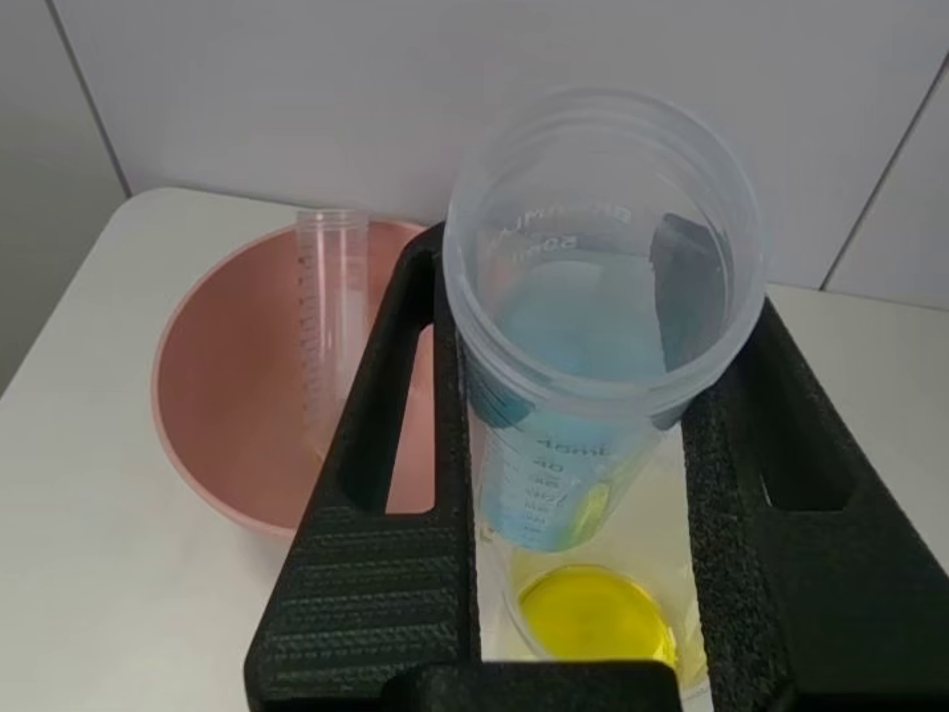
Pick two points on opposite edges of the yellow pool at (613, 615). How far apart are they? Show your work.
Real size ≈ 6.1 cm
Edge pixels: (520, 608), (666, 620)
Size in the image = sqrt((666 - 520)^2 + (620 - 608)^2) = 146 px
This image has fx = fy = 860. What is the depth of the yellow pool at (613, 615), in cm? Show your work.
Depth = focal length * real size / size in the image = 860 * 6.1 / 146 = 35.9 cm
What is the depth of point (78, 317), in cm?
44.4
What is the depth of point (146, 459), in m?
0.399
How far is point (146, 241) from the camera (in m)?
0.476
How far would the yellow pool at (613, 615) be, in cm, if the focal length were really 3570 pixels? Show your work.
Depth = focal length * real size / size in the image = 3570 * 6.1 / 146 = 149.2 cm
